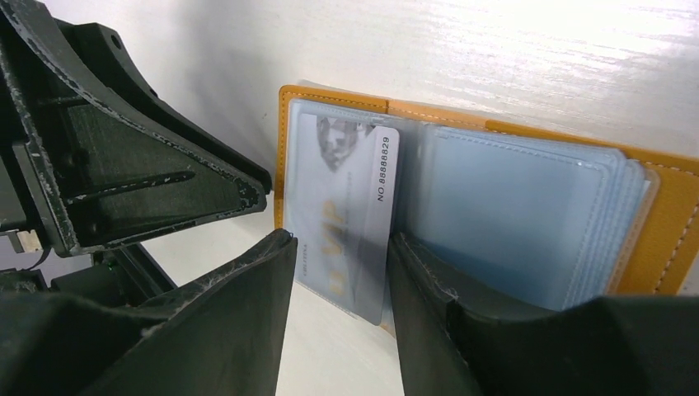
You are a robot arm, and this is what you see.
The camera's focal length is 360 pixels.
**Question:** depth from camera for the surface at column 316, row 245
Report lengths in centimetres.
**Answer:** 17.1 cm

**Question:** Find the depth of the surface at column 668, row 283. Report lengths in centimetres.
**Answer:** 9.9 cm

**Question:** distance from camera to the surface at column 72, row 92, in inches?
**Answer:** 5.9 in

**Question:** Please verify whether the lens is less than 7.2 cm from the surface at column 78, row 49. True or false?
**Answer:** False

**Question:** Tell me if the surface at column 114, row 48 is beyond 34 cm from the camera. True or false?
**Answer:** False

